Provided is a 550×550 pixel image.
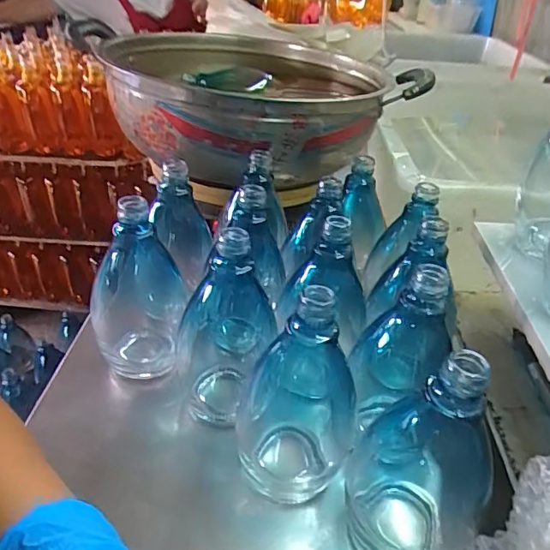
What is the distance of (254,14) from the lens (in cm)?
101.4

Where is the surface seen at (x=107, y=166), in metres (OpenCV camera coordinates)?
(-0.395, -0.256, 1.150)

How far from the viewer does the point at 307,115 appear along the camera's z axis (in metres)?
0.473

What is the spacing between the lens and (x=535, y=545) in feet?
0.625

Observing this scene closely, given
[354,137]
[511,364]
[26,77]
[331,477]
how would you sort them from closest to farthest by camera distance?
[331,477], [511,364], [354,137], [26,77]

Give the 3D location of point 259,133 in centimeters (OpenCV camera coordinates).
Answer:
(-1.5, -13.7, 47.1)

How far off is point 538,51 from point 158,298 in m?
1.414

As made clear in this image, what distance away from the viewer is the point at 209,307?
425mm

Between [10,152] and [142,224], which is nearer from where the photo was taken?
[142,224]

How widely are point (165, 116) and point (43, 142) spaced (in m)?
0.834

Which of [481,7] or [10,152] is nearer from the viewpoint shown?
[10,152]

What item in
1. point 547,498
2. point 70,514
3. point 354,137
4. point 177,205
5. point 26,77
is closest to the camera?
point 547,498

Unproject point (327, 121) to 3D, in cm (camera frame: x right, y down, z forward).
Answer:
(5.3, -15.5, 49.1)

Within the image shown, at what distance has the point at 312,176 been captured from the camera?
0.541 metres

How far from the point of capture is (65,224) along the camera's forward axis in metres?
1.248

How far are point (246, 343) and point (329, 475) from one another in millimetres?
149

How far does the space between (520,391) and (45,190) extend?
1.182 metres

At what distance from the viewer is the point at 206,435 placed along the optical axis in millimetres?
355

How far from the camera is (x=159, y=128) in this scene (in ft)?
1.580

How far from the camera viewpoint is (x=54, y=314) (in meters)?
1.431

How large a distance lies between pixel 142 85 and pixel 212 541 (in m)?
0.397

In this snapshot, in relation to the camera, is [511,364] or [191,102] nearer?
[511,364]

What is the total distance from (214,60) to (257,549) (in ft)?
2.321
